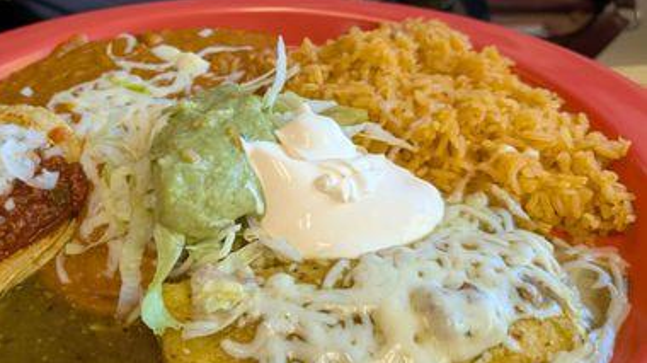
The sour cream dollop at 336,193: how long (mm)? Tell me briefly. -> Maybe 61 millimeters.
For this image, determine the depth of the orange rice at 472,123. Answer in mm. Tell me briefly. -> 443 millimeters from the camera.
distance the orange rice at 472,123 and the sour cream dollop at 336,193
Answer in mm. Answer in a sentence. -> That's roughly 73 millimeters.
